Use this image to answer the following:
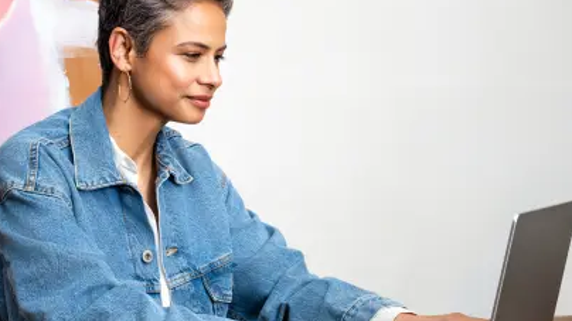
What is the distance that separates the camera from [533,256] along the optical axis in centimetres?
164

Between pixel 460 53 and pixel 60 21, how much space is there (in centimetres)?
124

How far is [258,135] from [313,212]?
0.99 ft

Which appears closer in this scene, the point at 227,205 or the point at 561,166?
the point at 227,205

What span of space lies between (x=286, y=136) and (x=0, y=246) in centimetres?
167

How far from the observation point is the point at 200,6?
6.80 ft

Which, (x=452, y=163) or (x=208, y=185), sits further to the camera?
(x=452, y=163)

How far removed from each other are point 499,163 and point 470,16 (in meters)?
0.47

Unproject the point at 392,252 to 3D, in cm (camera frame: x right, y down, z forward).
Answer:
(33, 28, 363)

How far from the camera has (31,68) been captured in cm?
312

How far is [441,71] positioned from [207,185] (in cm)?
156

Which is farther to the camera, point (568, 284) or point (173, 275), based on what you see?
point (568, 284)

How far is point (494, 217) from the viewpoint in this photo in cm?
374

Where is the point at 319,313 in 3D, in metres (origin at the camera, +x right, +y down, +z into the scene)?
(0.06, 0.27, 2.11)

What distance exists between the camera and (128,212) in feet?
6.70

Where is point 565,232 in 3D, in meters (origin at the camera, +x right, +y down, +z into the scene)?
(0.42, 0.11, 1.80)

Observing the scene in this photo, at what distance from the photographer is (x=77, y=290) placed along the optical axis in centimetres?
175

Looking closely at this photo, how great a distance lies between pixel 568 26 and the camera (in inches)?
147

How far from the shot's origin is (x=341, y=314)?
2079 mm

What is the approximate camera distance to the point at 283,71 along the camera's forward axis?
11.2 ft

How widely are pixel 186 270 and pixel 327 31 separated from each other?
150 centimetres
